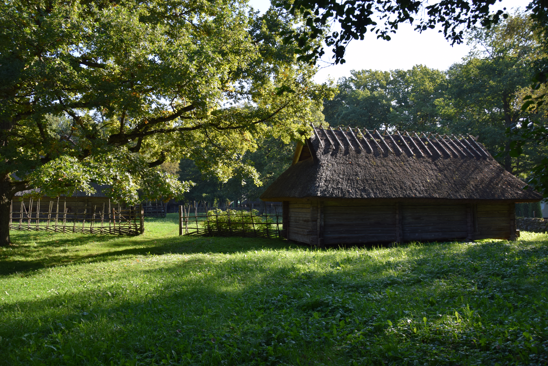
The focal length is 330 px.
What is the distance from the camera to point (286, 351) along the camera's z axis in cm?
370

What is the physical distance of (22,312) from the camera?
539cm

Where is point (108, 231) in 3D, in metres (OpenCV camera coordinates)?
(-9.93, 2.91, 19.77)

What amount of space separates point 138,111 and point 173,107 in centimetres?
301

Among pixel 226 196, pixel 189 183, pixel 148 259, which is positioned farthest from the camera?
pixel 226 196

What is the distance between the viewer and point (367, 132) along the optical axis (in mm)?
17359

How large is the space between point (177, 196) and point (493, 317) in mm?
10208

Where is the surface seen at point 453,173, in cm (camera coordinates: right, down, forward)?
(866, -46, 1589)

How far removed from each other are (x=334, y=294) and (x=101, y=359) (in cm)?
343

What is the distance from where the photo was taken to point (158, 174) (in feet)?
39.7

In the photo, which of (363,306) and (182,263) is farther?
(182,263)

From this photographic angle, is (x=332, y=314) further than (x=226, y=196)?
No

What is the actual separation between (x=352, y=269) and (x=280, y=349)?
3.93 metres

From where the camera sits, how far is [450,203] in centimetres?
1522

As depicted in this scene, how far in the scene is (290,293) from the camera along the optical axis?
5727 mm

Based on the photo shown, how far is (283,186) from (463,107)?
70.0 ft

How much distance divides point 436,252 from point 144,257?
959cm

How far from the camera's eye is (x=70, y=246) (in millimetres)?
15195

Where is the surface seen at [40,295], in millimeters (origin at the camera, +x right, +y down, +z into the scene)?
(-4634, 2230, 6535)

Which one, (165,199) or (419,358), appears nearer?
(419,358)

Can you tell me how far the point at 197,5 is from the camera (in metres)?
13.0

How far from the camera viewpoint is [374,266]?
7484 mm

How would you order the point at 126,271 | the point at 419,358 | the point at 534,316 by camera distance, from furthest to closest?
the point at 126,271
the point at 534,316
the point at 419,358
